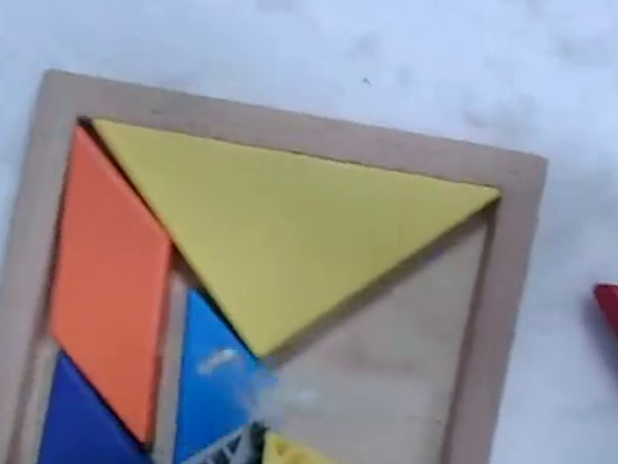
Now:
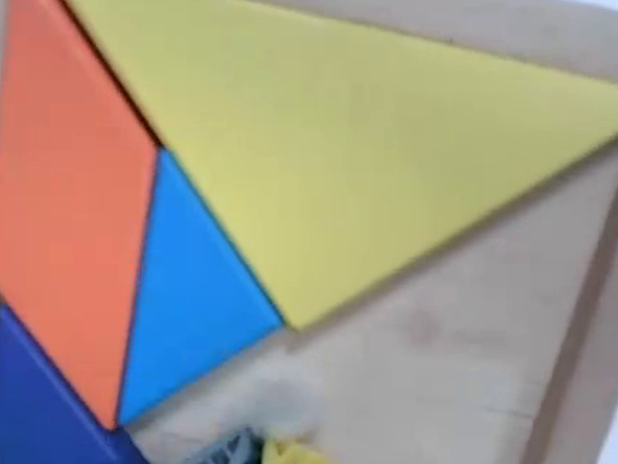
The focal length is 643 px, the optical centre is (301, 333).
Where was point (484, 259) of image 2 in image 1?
[394, 307]
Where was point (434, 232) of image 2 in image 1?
[354, 283]
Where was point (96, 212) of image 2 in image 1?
[118, 277]
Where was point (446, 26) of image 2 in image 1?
[351, 153]
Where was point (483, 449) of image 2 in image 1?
[409, 453]
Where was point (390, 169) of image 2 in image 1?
[321, 242]
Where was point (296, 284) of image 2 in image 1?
[260, 323]
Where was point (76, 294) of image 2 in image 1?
[101, 337]
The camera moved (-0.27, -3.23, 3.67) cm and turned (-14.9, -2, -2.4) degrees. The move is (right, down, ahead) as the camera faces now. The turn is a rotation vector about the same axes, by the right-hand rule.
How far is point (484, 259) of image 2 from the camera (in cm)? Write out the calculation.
In image 1: (394, 307)
Lens distortion: small
Without the rotation = (394, 307) rotated by (14.9, 2, 2.4) degrees = (427, 138)
Disparity in y = 138 - 259 = -121 px
Pixels from centre = 138 - 333 = -195 px
Depth = (focal length * move down - pixels from centre * move ahead) / disparity = (643 * (-3.23) - (-195) * 3.67) / (-121) = (-2076.89 - (-715.65)) / (-121) = -1361.24 / (-121) = 11.2 cm
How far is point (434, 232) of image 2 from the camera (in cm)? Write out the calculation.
In image 1: (354, 283)
Lens distortion: small
Without the rotation = (354, 283) rotated by (14.9, 2, 2.4) degrees = (386, 110)
Disparity in y = 110 - 232 = -122 px
Pixels from centre = 110 - 333 = -223 px
Depth = (focal length * move down - pixels from centre * move ahead) / disparity = (643 * (-3.23) - (-223) * 3.67) / (-122) = (-2076.89 - (-818.41)) / (-122) = -1258.48 / (-122) = 10.3 cm
